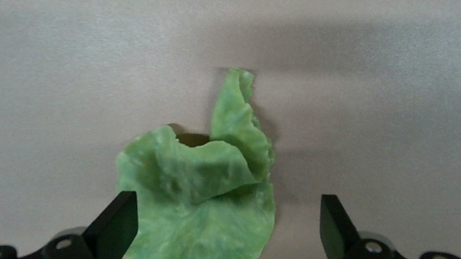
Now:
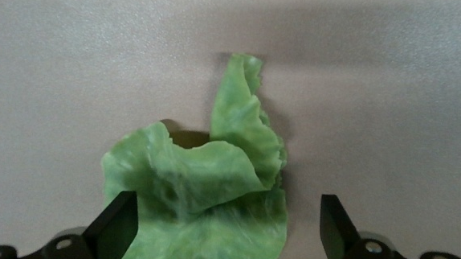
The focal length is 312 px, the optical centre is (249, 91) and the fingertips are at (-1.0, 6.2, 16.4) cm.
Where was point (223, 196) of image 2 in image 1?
[221, 188]
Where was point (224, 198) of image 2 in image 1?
[222, 190]
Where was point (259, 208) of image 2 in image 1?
[251, 199]
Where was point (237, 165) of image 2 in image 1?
[233, 161]
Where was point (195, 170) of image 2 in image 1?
[197, 166]
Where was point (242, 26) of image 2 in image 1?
[238, 45]
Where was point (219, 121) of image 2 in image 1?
[218, 124]
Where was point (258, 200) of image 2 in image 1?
[250, 192]
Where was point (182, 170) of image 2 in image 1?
[186, 166]
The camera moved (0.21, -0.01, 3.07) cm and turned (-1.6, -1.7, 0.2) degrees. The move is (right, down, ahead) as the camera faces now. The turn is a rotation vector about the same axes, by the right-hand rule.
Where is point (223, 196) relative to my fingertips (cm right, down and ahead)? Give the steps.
In image 1: (221, 188)
Lens distortion: small
Corrected for the turn = (221, 188) rotated by (1.6, 1.7, -0.2) degrees = (231, 178)
Parallax in y = 178 - 196 = -18 px
Pixels from centre = 178 - 91 = 87 px
Depth = (focal length * move down - pixels from centre * move ahead) / parallax = (312 * (-0.01) - 87 * 3.07) / (-18) = (-3.12 - 267.09) / (-18) = -270.21 / (-18) = 15.0 cm
Right of the camera = (x - centre x) * depth / focal length = (223 - 249) * 15.0 / 312 = -1.2 cm
Down from the camera = (y - centre y) * depth / focal length = (196 - 91) * 15.0 / 312 = 5.0 cm
Offset = (right, down, depth) - fingertips = (-1.2, 5.0, 15.0) - (-1.0, 6.2, 16.4) = (-0.2, -1.2, -1.4) cm
Between the fingers? maybe
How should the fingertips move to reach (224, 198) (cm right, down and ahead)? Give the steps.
In image 1: (222, 190)
Lens distortion: small
Corrected for the turn = (222, 190) rotated by (1.6, 1.7, -0.2) degrees = (232, 180)
Parallax in y = 180 - 198 = -18 px
Pixels from centre = 180 - 91 = 89 px
Depth = (focal length * move down - pixels from centre * move ahead) / parallax = (312 * (-0.01) - 89 * 3.07) / (-18) = (-3.12 - 273.23) / (-18) = -276.35 / (-18) = 15.4 cm
Right of the camera = (x - centre x) * depth / focal length = (224 - 249) * 15.4 / 312 = -1.2 cm
Down from the camera = (y - centre y) * depth / focal length = (198 - 91) * 15.4 / 312 = 5.3 cm
Offset = (right, down, depth) - fingertips = (-1.2, 5.3, 15.4) - (-1.0, 6.2, 16.4) = (-0.2, -0.9, -1.0) cm
Between the fingers? maybe
